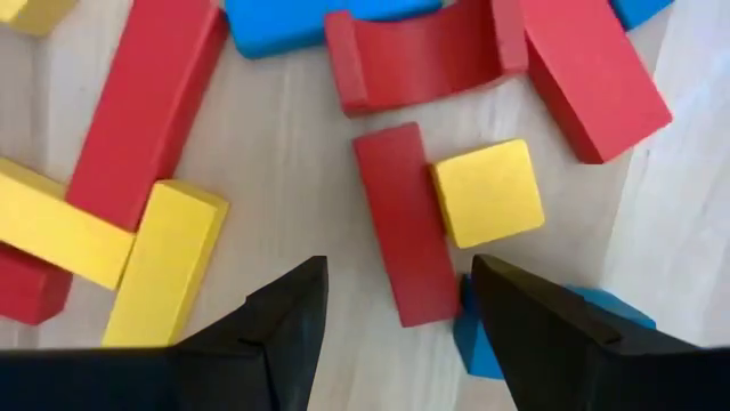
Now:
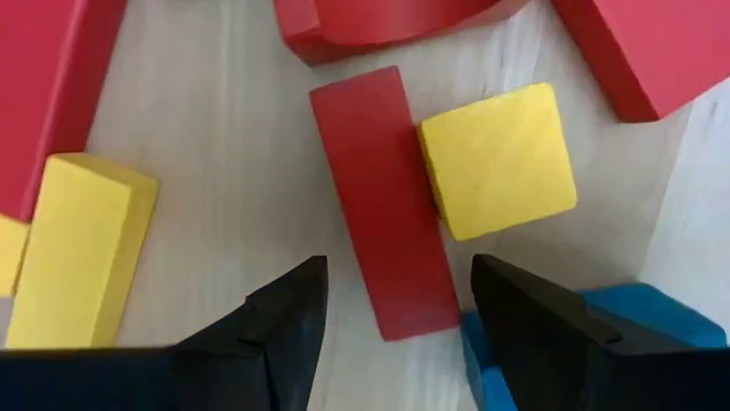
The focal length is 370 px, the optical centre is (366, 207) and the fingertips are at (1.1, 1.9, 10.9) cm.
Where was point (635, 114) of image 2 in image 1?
[589, 158]
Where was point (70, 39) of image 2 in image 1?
[179, 95]
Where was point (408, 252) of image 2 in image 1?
[422, 257]
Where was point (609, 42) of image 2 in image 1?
[568, 108]
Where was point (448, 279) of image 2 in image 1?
[452, 279]
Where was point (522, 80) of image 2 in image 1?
[507, 133]
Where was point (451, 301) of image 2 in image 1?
[455, 296]
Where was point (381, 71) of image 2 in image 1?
[405, 125]
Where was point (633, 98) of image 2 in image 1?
[587, 147]
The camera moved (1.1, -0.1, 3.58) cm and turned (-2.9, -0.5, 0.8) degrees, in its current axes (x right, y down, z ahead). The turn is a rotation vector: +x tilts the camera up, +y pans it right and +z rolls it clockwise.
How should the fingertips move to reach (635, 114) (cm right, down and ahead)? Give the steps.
Same point in image 1: (589, 158)
Lens distortion: small
Without the rotation = (589, 158) rotated by (2.9, 0.5, -0.8) degrees = (594, 135)
Parallax in x = 594 - 635 = -41 px
Pixels from centre = 594 - 366 = 228 px
Depth = (focal length * move right - pixels from centre * move ahead) / parallax = (370 * 1.1 - 228 * 3.58) / (-41) = (407 - 816.24) / (-41) = -409.24 / (-41) = 10.0 cm
Right of the camera = (x - centre x) * depth / focal length = (635 - 366) * 10.0 / 370 = 7.3 cm
Down from the camera = (y - centre y) * depth / focal length = (114 - 207) * 10.0 / 370 = -2.5 cm
Offset = (right, down, depth) - fingertips = (7.3, -2.5, 10.0) - (1.1, 1.9, 10.9) = (6.2, -4.4, -0.9) cm
Would closing now pinch that exact spot? no
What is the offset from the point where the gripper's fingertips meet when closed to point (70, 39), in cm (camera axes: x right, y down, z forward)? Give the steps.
Same point in image 1: (179, 95)
Lens distortion: small
Without the rotation = (179, 95) rotated by (2.9, 0.5, -0.8) degrees = (178, 77)
Parallax in x = 178 - 70 = 108 px
Pixels from centre = 178 - 366 = -188 px
Depth = (focal length * move right - pixels from centre * move ahead) / parallax = (370 * 1.1 - (-188) * 3.58) / 108 = (407 - (-673.04)) / 108 = 1080.04 / 108 = 10.0 cm
Right of the camera = (x - centre x) * depth / focal length = (70 - 366) * 10.0 / 370 = -8.0 cm
Down from the camera = (y - centre y) * depth / focal length = (39 - 207) * 10.0 / 370 = -4.5 cm
Offset = (right, down, depth) - fingertips = (-8.0, -4.5, 10.0) - (1.1, 1.9, 10.9) = (-9.1, -6.4, -0.9) cm
Would closing now pinch that exact spot? no
